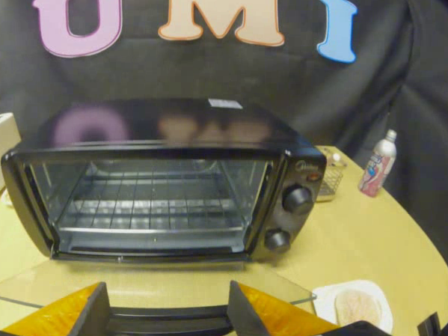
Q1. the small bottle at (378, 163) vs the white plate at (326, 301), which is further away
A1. small bottle

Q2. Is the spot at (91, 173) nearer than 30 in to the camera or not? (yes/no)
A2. Yes.

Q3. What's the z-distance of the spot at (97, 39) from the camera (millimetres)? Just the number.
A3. 524

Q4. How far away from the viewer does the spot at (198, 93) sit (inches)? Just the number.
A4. 26.6

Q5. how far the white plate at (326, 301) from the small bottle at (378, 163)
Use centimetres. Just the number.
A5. 42.3

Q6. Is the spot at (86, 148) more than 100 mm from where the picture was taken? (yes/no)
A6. Yes.

